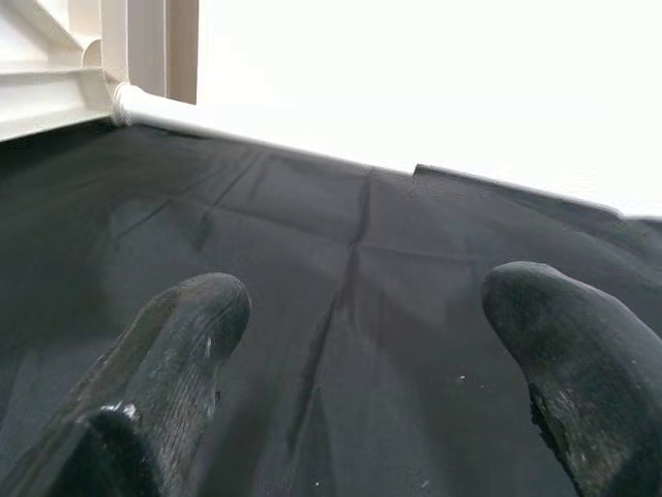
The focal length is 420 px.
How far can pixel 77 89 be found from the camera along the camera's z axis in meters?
0.417

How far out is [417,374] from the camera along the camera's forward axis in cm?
21.8

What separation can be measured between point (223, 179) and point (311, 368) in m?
0.258

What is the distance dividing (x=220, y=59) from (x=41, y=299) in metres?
0.415

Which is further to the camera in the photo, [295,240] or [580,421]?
[295,240]

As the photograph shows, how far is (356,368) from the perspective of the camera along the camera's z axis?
214mm

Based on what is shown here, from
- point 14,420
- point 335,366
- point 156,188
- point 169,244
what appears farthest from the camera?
point 156,188

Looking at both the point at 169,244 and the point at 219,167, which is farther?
the point at 219,167

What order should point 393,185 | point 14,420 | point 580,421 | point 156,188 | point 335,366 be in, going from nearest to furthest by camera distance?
point 580,421 → point 14,420 → point 335,366 → point 156,188 → point 393,185

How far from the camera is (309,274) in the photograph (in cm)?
28.5

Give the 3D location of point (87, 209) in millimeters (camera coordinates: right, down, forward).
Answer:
(-183, -23, 310)

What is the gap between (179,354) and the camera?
0.067 metres

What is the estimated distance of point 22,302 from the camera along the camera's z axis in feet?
0.687

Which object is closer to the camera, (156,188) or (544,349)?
(544,349)

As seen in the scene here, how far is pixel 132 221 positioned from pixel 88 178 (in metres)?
0.092

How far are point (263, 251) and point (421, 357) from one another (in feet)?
0.445

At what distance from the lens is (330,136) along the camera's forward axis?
0.548m

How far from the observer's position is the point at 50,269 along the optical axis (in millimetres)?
239

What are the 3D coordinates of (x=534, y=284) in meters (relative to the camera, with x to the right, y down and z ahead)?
(0.042, 0.009, 0.085)

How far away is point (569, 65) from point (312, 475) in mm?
542

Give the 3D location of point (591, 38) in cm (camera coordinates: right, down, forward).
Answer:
(30.7, -23.8, 48.7)

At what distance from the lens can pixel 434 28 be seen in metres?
0.499

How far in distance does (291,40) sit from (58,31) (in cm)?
25.0
